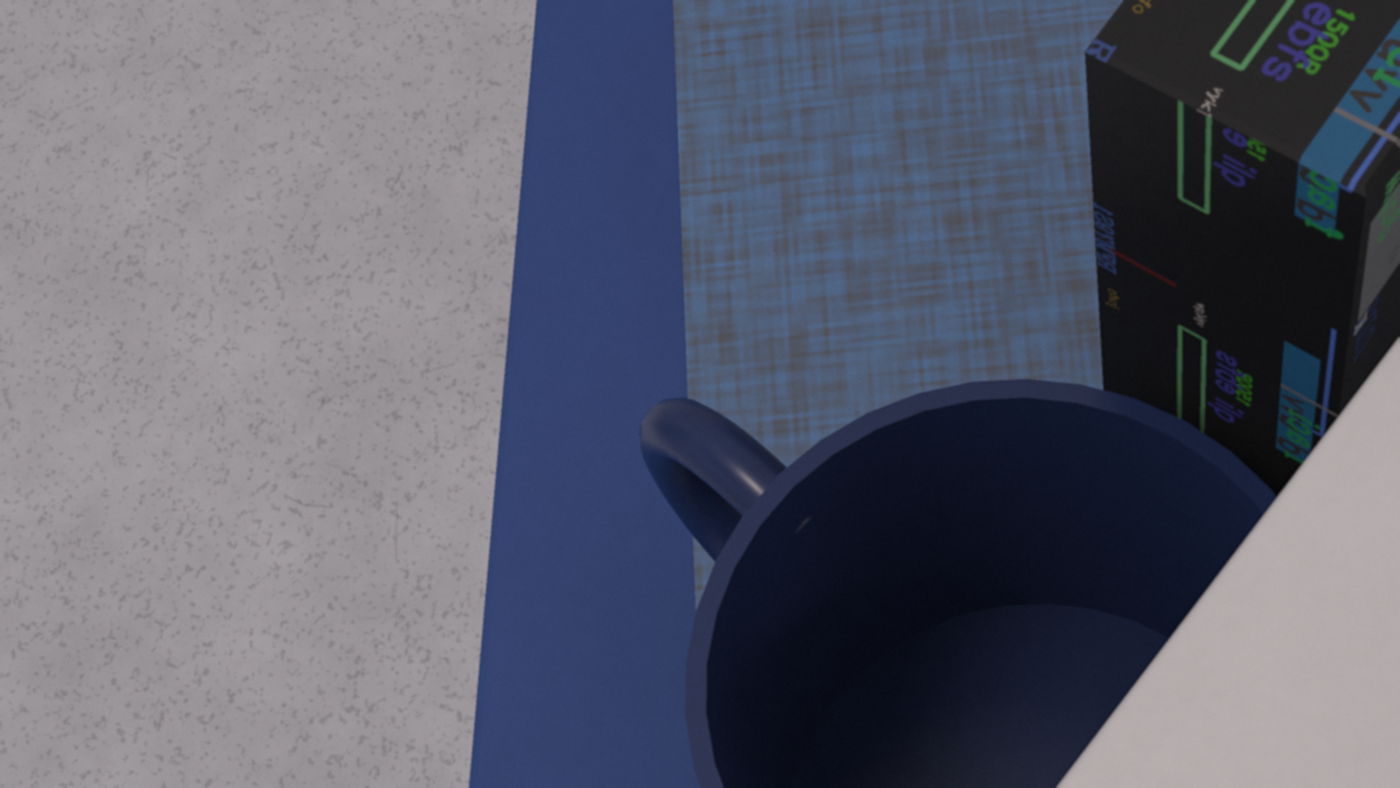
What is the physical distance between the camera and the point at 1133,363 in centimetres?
39.7

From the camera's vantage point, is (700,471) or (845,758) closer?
(700,471)

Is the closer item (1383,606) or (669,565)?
(1383,606)

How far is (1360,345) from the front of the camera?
35.5 cm

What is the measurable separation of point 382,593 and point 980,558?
0.873m

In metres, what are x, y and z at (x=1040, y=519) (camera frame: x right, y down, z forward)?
(0.055, 0.020, 0.440)

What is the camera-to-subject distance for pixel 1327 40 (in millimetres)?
323

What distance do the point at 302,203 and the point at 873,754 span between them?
97.7 cm

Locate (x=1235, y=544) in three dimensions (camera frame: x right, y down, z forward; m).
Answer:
(0.079, 0.022, 0.407)

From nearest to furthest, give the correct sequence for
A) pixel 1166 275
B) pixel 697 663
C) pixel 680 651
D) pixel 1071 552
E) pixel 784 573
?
pixel 1166 275 → pixel 697 663 → pixel 784 573 → pixel 1071 552 → pixel 680 651

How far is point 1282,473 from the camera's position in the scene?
0.395 metres

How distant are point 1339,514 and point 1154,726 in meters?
0.020

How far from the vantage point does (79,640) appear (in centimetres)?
131.6

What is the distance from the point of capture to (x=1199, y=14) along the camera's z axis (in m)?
0.327

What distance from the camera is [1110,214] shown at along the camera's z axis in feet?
1.183

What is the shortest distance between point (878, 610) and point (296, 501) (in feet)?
2.957

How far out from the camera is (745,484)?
0.412 m
